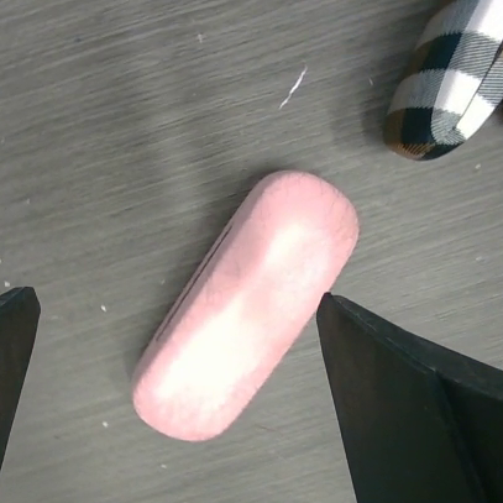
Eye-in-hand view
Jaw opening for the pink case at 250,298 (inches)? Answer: Around 2.5 in, I'd say.
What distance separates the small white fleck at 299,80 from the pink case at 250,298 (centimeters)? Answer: Approximately 11.9 cm.
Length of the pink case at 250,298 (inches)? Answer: It's about 6.1 in long.
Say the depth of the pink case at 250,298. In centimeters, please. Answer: Estimated at 24.0 cm.
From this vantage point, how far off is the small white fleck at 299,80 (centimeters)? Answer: Its depth is about 25.7 cm.
